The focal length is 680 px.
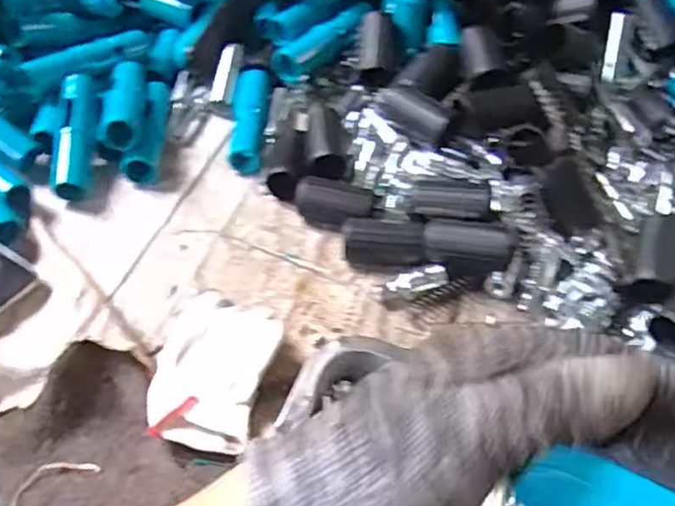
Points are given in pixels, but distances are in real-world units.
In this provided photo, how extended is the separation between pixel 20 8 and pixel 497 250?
49.4cm

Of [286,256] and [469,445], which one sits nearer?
[469,445]

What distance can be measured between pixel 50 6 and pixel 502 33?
435 millimetres

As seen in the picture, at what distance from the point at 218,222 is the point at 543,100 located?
0.294m

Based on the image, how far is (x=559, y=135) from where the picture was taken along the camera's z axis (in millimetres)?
592

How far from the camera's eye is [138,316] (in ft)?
1.595

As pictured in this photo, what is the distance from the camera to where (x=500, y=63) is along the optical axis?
59.3 centimetres

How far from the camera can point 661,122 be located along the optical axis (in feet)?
2.081

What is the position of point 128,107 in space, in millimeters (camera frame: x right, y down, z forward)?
(-180, -126, 573)

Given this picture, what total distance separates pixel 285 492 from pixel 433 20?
54.1 cm

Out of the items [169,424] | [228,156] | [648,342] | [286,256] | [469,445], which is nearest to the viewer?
[469,445]

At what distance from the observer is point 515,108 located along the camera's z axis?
59.6cm

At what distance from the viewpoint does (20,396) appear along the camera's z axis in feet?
1.353

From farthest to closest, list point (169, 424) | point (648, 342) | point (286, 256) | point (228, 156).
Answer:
point (228, 156) → point (286, 256) → point (648, 342) → point (169, 424)

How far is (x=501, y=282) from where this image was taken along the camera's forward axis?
0.522 m

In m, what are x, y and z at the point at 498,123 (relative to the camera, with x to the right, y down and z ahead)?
(0.139, -0.112, 0.605)

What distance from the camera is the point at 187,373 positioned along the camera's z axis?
43.1 centimetres

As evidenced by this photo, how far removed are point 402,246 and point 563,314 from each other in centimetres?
12.4

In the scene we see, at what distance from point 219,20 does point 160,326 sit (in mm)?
346

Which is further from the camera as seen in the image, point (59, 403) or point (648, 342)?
point (648, 342)

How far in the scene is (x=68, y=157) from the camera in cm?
56.1

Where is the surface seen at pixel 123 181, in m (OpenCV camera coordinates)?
(-0.189, -0.063, 0.586)
